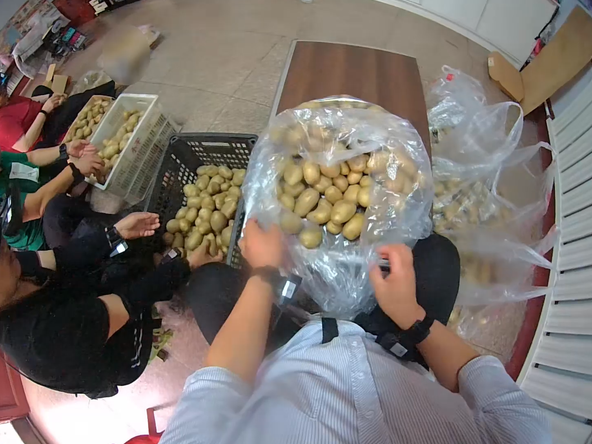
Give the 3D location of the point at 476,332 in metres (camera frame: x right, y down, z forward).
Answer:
(0.806, 0.474, 0.810)

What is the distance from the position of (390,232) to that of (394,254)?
0.427ft

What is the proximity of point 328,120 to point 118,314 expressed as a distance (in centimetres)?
65.1

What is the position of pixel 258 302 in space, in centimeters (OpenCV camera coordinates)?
(-6.8, 15.0, 44.6)

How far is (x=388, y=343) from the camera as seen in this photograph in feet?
1.367

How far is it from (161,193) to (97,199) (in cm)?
62.4

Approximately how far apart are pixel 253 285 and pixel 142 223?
448 mm

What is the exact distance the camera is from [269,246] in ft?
1.689

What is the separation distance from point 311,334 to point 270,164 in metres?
0.409

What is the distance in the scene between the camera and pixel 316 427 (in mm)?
204

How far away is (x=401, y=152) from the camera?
2.114ft

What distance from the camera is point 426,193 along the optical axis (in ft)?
1.843

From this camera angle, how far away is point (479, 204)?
0.747 metres

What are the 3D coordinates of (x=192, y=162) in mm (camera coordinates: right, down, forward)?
(-425, -249, 956)

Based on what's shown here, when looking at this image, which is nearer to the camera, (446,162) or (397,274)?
(397,274)

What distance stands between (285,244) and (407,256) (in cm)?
30.4

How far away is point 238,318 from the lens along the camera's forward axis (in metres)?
0.417

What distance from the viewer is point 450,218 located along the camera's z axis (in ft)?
2.684

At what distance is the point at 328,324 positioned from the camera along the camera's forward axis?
521 mm
